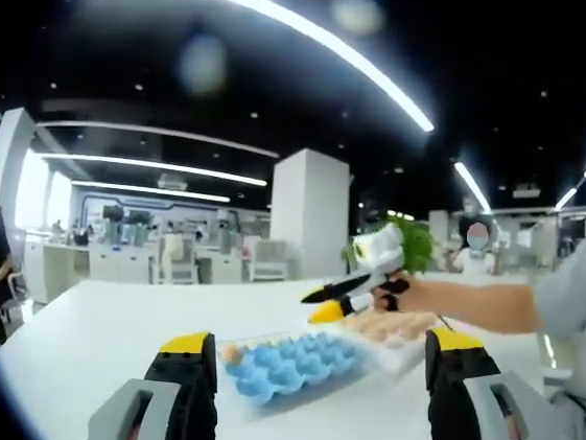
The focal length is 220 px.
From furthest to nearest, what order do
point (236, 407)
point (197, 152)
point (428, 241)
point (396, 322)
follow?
point (197, 152), point (428, 241), point (396, 322), point (236, 407)

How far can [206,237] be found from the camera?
5.517 metres

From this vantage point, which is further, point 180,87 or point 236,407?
point 180,87

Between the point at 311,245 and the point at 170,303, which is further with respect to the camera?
the point at 311,245

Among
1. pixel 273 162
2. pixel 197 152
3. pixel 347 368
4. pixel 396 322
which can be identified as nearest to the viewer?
pixel 347 368

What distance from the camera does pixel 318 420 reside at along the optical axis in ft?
0.615

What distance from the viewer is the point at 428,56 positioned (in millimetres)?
1563

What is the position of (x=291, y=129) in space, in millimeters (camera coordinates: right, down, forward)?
(-41, -1457, 3368)

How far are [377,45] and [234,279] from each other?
122.20 inches

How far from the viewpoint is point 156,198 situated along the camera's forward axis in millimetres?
5022

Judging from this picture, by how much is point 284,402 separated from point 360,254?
0.266 metres

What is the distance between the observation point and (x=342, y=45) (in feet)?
4.542

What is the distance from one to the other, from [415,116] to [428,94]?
1.407 ft

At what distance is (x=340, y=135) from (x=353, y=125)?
0.326 meters

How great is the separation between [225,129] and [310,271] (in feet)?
8.928

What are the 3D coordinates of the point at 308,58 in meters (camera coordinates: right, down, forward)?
(0.119, -1.807, 1.998)

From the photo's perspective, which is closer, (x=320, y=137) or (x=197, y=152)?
(x=320, y=137)

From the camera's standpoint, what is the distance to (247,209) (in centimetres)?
634.6

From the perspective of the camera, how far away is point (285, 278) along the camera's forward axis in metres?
2.905

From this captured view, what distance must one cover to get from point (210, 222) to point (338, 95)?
4.447 meters

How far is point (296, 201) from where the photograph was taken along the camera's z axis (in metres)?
3.731

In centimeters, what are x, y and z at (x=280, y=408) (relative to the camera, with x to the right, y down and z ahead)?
(-2.4, 24.3, 21.4)

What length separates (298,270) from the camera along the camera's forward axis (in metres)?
3.427
